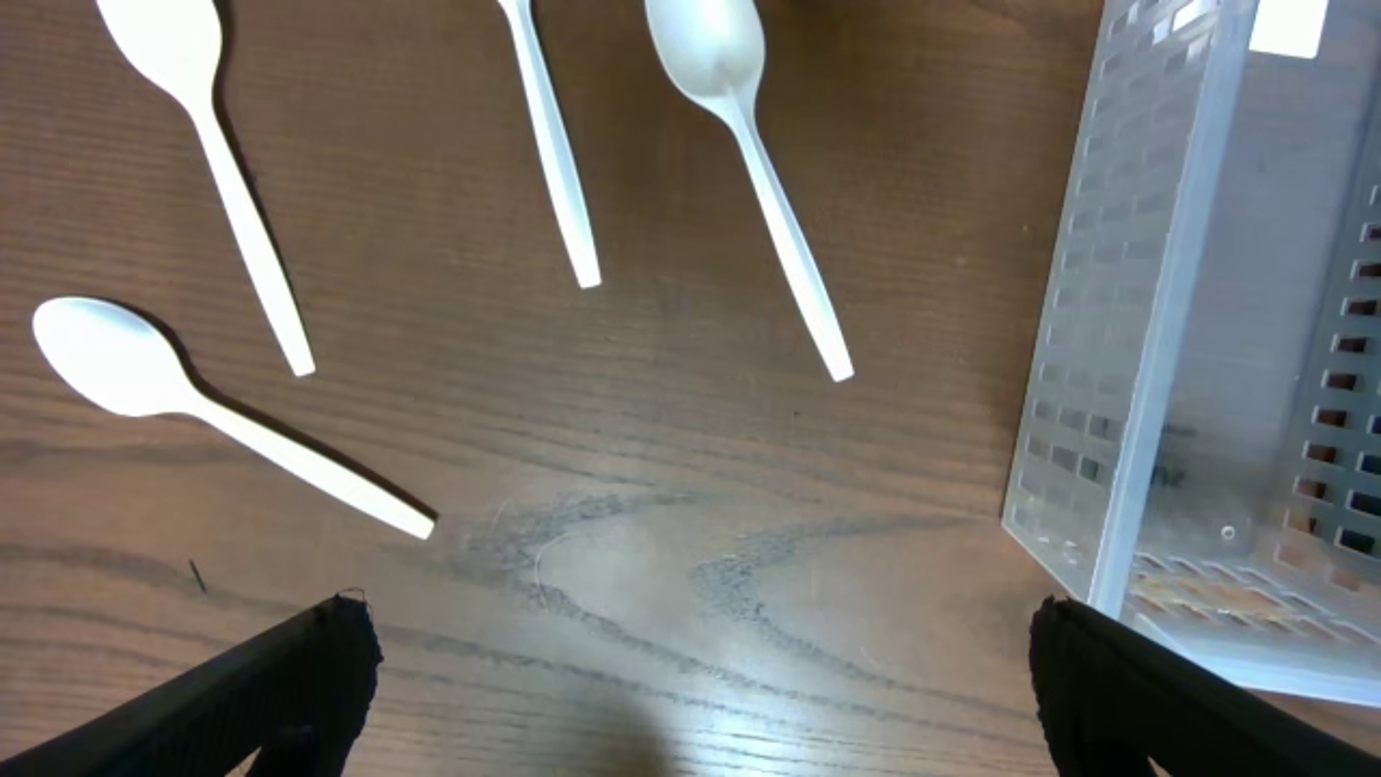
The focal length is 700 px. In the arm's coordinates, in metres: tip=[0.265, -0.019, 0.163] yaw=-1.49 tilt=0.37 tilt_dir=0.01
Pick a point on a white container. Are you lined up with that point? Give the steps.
White container: at (1192, 508)
Where the gripper would land: (682, 437)
Gap right in the picture ≈ 0.200 m
Gap up in the picture ≈ -0.028 m
Picture right, in the arm's axes = (cos(yaw), sin(yaw)) = (cos(-1.49), sin(-1.49)) = (0.081, -0.997)
Picture up, in the arm's axes = (-sin(yaw), cos(yaw)) = (0.997, 0.081)
Move = gap right · picture right + gap up · picture up = 0.200 · (0.081, -0.997) + (-0.028) · (0.997, 0.081) = (-0.012, -0.202) m
Goal = tip + move = (0.265, -0.019) + (-0.012, -0.202) = (0.253, -0.221) m
Length of the move = √((-0.012)² + (-0.202)²) = 0.202 m
Lined up (within 0.02 m)? 0.202 ≥ 0.02, so no
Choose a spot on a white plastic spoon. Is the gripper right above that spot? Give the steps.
White plastic spoon: at (108, 348)
Where the gripper would land: (682, 437)
Gap right in the picture ≈ -0.217 m
Gap up in the picture ≈ 0.033 m
Picture right, in the arm's axes = (cos(yaw), sin(yaw)) = (cos(-1.49), sin(-1.49)) = (0.081, -0.997)
Picture up, in the arm's axes = (-sin(yaw), cos(yaw)) = (0.997, 0.081)
Move = gap right · picture right + gap up · picture up = -0.217 · (0.081, -0.997) + 0.033 · (0.997, 0.081) = (0.015, 0.219) m
Goal = tip + move = (0.265, -0.019) + (0.015, 0.219) = (0.280, 0.200) m
Length of the move = √(0.015² + 0.219²) = 0.220 m
Lined up (within 0.02 m)? 0.220 ≥ 0.02, so no
